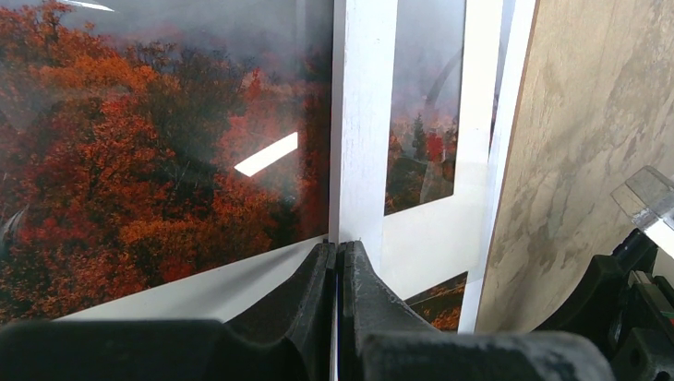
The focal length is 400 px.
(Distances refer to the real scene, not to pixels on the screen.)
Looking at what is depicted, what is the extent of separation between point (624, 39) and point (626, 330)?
192 millimetres

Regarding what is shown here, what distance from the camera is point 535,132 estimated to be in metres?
0.231

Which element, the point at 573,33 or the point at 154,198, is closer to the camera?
the point at 154,198

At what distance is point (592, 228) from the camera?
31.0 centimetres

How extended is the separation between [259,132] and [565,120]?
20.5 centimetres

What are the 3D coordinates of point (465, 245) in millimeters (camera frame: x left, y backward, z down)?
(-72, -220, 31)

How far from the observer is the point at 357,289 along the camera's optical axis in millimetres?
97

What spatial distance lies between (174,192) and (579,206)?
0.927 ft

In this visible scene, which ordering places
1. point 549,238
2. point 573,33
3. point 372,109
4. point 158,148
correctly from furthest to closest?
point 549,238 → point 573,33 → point 372,109 → point 158,148

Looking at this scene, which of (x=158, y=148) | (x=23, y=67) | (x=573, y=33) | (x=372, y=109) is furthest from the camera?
(x=573, y=33)

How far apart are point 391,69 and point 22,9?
0.111 meters

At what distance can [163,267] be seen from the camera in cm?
13.3

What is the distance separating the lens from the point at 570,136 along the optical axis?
9.96 inches

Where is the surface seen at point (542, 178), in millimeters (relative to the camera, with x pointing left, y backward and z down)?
(-133, -248, -8)

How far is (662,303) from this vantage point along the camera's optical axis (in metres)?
0.180

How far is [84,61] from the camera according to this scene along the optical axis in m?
0.106

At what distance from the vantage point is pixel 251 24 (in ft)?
0.412

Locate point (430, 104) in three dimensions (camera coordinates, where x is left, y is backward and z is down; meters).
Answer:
(-0.042, -0.174, -0.038)

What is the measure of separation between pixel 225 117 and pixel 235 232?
0.040 meters

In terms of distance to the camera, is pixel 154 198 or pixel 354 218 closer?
pixel 154 198

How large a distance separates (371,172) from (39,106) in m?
0.108

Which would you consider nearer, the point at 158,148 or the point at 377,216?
the point at 158,148

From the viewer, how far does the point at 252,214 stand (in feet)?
0.472
